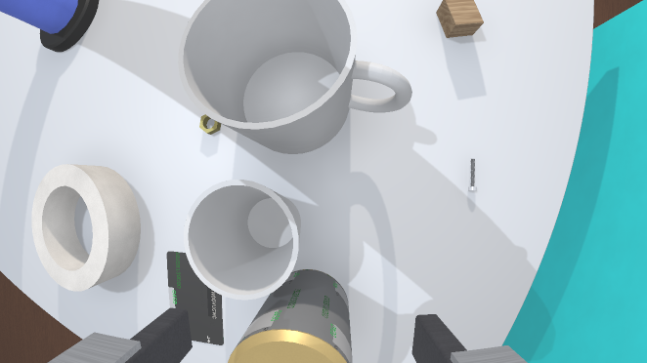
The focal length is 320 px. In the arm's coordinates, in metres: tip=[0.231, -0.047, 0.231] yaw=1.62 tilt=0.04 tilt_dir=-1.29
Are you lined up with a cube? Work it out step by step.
Cube: pixel (459, 17)
Spot straight below the gripper: (320, 256)
Gap right in the picture ≈ 0.112 m
Gap up in the picture ≈ 0.199 m
Picture right, in the arm's axes = (cos(yaw), sin(yaw)) = (cos(1.62), sin(1.62)) = (-0.049, 0.999)
Picture up, in the arm's axes = (-sin(yaw), cos(yaw)) = (-0.999, -0.049)
Move = gap right * picture right + gap up * picture up = 0.112 * (-0.049, 0.999) + 0.199 * (-0.999, -0.049) = (-0.204, 0.102) m
Target = tip + move = (0.231, -0.047) + (-0.204, 0.102) = (0.027, 0.055) m
Distance to move = sqrt((-0.204)^2 + 0.102^2) = 0.228 m
Lined up (within 0.02 m)? 0.228 >= 0.02, so no
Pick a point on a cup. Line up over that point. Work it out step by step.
Cup: pixel (242, 239)
Spot straight below the gripper: (320, 256)
Gap right in the picture ≈ -0.058 m
Gap up in the picture ≈ 0.016 m
Picture right, in the arm's axes = (cos(yaw), sin(yaw)) = (cos(1.62), sin(1.62)) = (-0.049, 0.999)
Picture up, in the arm's axes = (-sin(yaw), cos(yaw)) = (-0.999, -0.049)
Move = gap right * picture right + gap up * picture up = -0.058 * (-0.049, 0.999) + 0.016 * (-0.999, -0.049) = (-0.013, -0.059) m
Target = tip + move = (0.231, -0.047) + (-0.013, -0.059) = (0.218, -0.106) m
Distance to move = sqrt((-0.013)^2 + (-0.059)^2) = 0.060 m
Lined up to begin with (within 0.02 m)? 0.060 >= 0.02, so no
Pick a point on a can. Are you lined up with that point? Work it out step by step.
Can: pixel (296, 354)
Spot straight below the gripper: (320, 256)
Gap right in the picture ≈ -0.004 m
Gap up in the picture ≈ -0.021 m
Picture right, in the arm's axes = (cos(yaw), sin(yaw)) = (cos(1.62), sin(1.62)) = (-0.049, 0.999)
Picture up, in the arm's axes = (-sin(yaw), cos(yaw)) = (-0.999, -0.049)
Move = gap right * picture right + gap up * picture up = -0.004 * (-0.049, 0.999) + (-0.021) * (-0.999, -0.049) = (0.021, -0.003) m
Target = tip + move = (0.231, -0.047) + (0.021, -0.003) = (0.252, -0.050) m
Distance to move = sqrt(0.021^2 + (-0.003)^2) = 0.021 m
Lined up (within 0.02 m)? 0.021 >= 0.02, so no
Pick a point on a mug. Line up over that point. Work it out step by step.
Mug: pixel (280, 65)
Spot straight below the gripper: (320, 256)
Gap right in the picture ≈ -0.034 m
Gap up in the picture ≈ 0.157 m
Picture right, in the arm's axes = (cos(yaw), sin(yaw)) = (cos(1.62), sin(1.62)) = (-0.049, 0.999)
Picture up, in the arm's axes = (-sin(yaw), cos(yaw)) = (-0.999, -0.049)
Move = gap right * picture right + gap up * picture up = -0.034 * (-0.049, 0.999) + 0.157 * (-0.999, -0.049) = (-0.155, -0.042) m
Target = tip + move = (0.231, -0.047) + (-0.155, -0.042) = (0.076, -0.089) m
Distance to move = sqrt((-0.155)^2 + (-0.042)^2) = 0.161 m
Lined up to begin with (within 0.02 m)? 0.161 >= 0.02, so no
